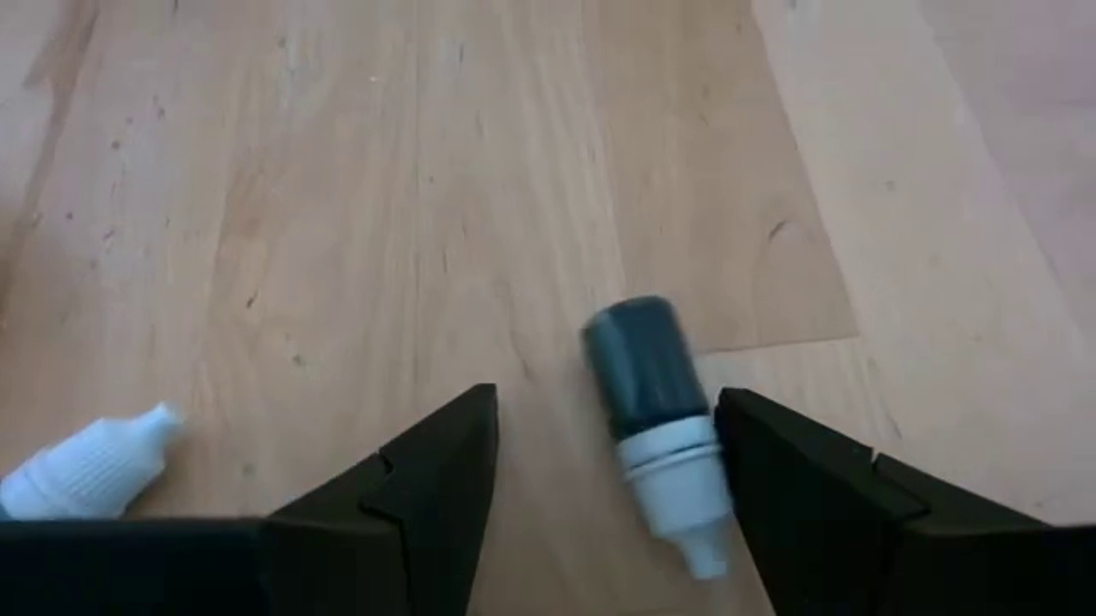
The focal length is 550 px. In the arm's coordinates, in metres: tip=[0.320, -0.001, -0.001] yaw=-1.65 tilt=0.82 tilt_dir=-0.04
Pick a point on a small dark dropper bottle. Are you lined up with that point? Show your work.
Small dark dropper bottle: at (653, 418)
Spot straight below the gripper: (604, 405)
Gap right in the image ≈ 0.008 m
Gap up in the image ≈ -0.006 m
Image right, in the arm's axes = (cos(yaw), sin(yaw)) = (cos(-1.65), sin(-1.65)) = (-0.079, -0.997)
Image up, in the arm's axes = (-sin(yaw), cos(yaw)) = (0.997, -0.079)
Move = gap right · image right + gap up · image up = 0.008 · (-0.079, -0.997) + (-0.006) · (0.997, -0.079) = (-0.007, -0.008) m
Goal = tip + move = (0.320, -0.001) + (-0.007, -0.008) = (0.313, -0.009) m
Distance to move = √((-0.007)² + (-0.008)²) = 0.011 m
Lined up (within 0.02 m)? 0.011 < 0.02, so yes
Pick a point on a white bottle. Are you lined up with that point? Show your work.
White bottle: at (89, 459)
Spot straight below the gripper: (604, 405)
Gap right in the image ≈ -0.091 m
Gap up in the image ≈ -0.012 m
Image right, in the arm's axes = (cos(yaw), sin(yaw)) = (cos(-1.65), sin(-1.65)) = (-0.079, -0.997)
Image up, in the arm's axes = (-sin(yaw), cos(yaw)) = (0.997, -0.079)
Move = gap right · image right + gap up · image up = -0.091 · (-0.079, -0.997) + (-0.012) · (0.997, -0.079) = (-0.005, 0.092) m
Goal = tip + move = (0.320, -0.001) + (-0.005, 0.092) = (0.315, 0.091) m
Distance to move = √((-0.005)² + 0.092²) = 0.092 m
Lined up (within 0.02 m)? 0.092 ≥ 0.02, so no
